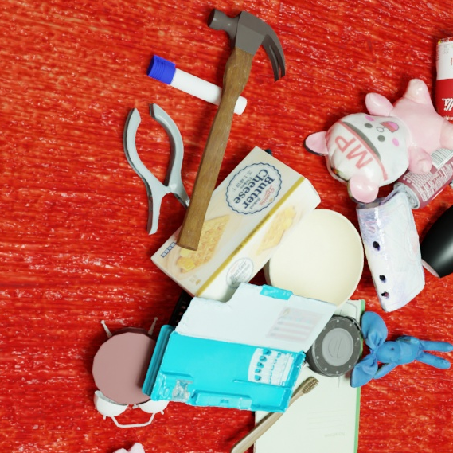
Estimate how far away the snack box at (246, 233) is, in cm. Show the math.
Edges: (294, 169), (182, 288)
Physical size ≈ 21.2 cm
Apparent size = √((294 - 182)² + (288 - 169)²) = 163 px
Focal length ≈ 730 px
Distance = focal length · physical size / apparent size = 730 · 21.2 / 163 = 94.9 cm
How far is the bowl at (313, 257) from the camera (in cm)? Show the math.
Edges: (277, 247), (360, 279)
Physical size ≈ 12.5 cm
Apparent size = √((360 - 277)² + (279 - 247)²) = 89 px
Distance = focal length · physical size / apparent size = 730 · 12.5 / 89 = 102.5 cm
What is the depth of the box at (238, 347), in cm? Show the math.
Edges: (142, 390), (334, 306)
Physical size ≈ 27.4 cm
Apparent size = √((334 - 142)² + (390 - 306)²) = 210 px
Distance = focal length · physical size / apparent size = 730 · 27.4 / 210 = 95.2 cm
